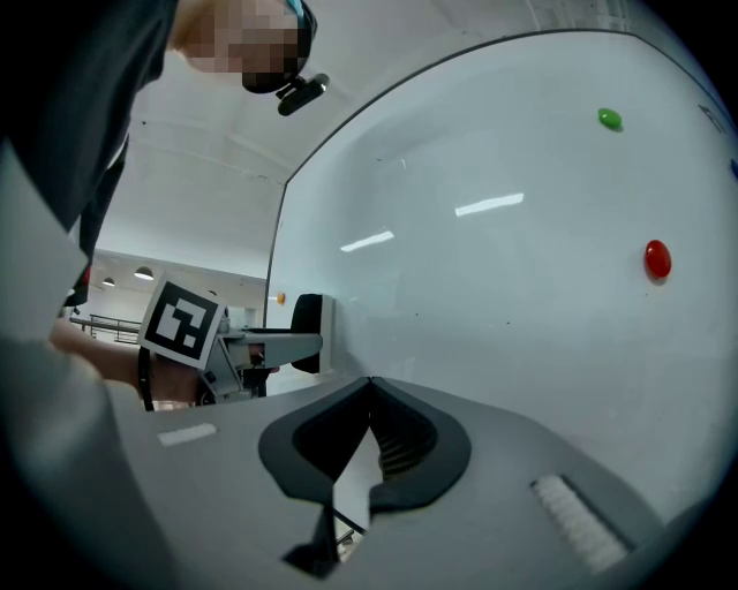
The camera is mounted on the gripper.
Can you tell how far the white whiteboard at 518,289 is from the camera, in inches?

4.5 inches

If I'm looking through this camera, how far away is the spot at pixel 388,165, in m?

0.228 meters

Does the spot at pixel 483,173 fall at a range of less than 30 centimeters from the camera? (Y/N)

Y

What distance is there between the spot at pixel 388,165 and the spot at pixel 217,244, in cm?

405.4 centimeters

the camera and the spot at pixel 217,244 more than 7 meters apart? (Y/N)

N

